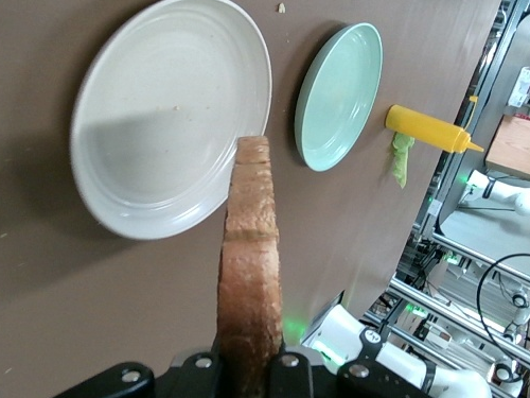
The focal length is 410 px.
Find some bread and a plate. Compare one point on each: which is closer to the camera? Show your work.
Bread: pixel (249, 292), depth ≈ 11.7 cm
Plate: pixel (179, 84), depth ≈ 32.5 cm
Compare the depths: 11.7 < 32.5
Answer: bread
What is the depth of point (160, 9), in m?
0.280
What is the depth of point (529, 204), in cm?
240.8
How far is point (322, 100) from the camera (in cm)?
53.2
